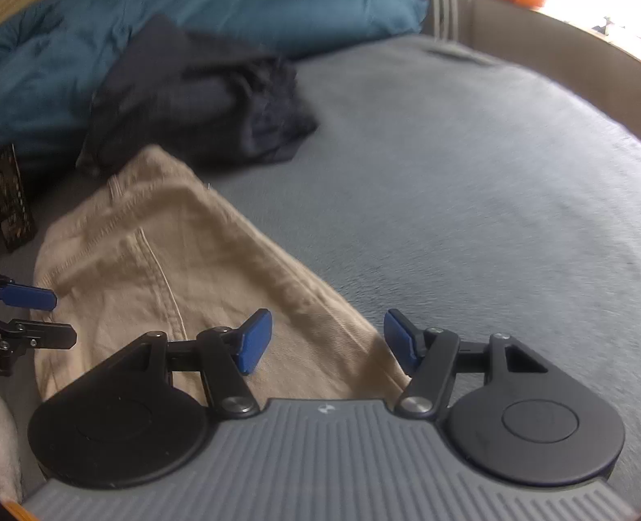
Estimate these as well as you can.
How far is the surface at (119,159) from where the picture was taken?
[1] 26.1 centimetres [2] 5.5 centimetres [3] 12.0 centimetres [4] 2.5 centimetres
1
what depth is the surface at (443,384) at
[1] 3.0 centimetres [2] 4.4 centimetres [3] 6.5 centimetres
3
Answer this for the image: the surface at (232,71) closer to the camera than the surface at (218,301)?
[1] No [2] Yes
1
